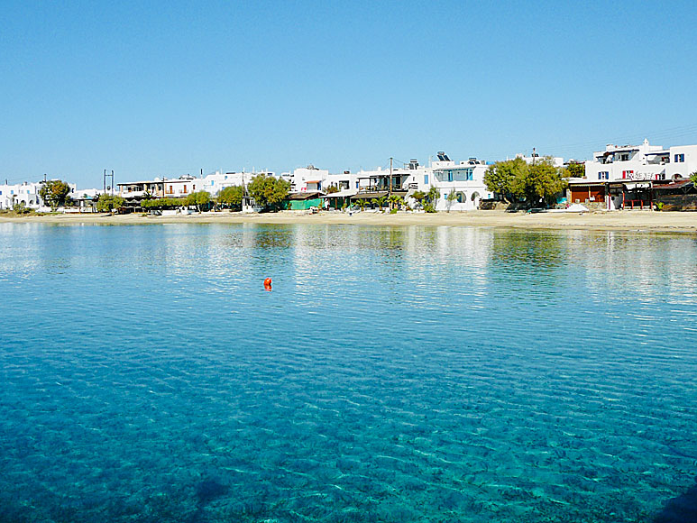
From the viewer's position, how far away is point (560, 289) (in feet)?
91.8

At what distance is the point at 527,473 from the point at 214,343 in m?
10.7

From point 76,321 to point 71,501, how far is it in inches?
543

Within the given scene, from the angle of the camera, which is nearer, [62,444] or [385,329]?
[62,444]

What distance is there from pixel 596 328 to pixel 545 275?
12336 mm

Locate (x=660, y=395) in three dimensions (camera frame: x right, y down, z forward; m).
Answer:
(6.36, 2.73, 13.72)

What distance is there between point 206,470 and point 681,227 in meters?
61.6

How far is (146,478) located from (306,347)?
26.9 feet

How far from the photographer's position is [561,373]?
1540 cm

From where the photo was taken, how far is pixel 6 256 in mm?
48257

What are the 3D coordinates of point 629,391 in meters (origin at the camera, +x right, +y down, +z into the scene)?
(5.86, 2.72, 14.01)

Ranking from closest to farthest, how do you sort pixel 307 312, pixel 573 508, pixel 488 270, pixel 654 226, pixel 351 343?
pixel 573 508, pixel 351 343, pixel 307 312, pixel 488 270, pixel 654 226

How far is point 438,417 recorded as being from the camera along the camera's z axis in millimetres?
12573

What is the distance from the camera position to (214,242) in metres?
61.6

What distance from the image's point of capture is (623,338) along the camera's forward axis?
61.5ft

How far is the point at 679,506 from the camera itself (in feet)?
30.0

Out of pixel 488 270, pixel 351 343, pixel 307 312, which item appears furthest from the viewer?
pixel 488 270

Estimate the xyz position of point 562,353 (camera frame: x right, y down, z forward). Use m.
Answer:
(5.48, 2.37, 17.24)

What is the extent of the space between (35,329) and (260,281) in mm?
12241

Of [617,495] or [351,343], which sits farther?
[351,343]

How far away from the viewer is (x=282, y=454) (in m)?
11.0

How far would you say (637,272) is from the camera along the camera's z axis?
32.5m

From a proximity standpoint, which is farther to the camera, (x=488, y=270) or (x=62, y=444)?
(x=488, y=270)
